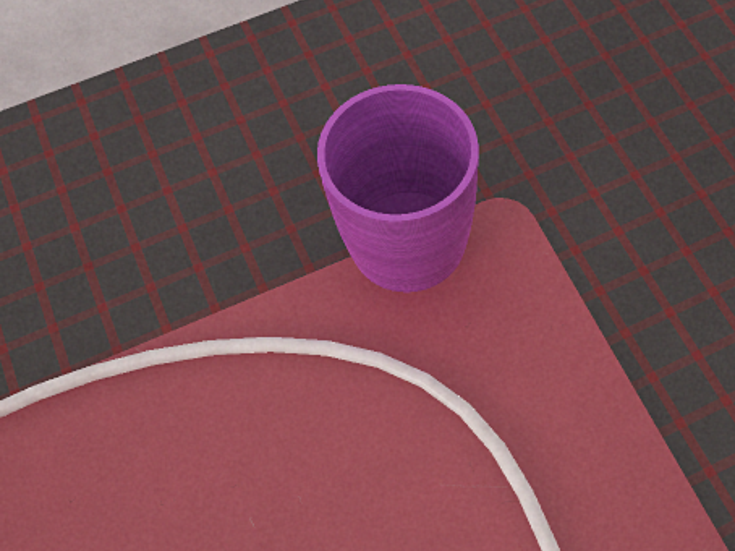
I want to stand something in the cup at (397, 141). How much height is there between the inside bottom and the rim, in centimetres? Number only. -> 7.3
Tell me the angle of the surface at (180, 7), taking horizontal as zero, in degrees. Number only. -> 90
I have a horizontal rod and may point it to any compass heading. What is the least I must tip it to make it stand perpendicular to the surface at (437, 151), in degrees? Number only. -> 3
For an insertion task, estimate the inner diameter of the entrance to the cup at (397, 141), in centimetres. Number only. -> 5.7
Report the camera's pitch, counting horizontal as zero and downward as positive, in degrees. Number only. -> 64
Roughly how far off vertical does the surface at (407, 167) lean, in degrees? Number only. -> 6
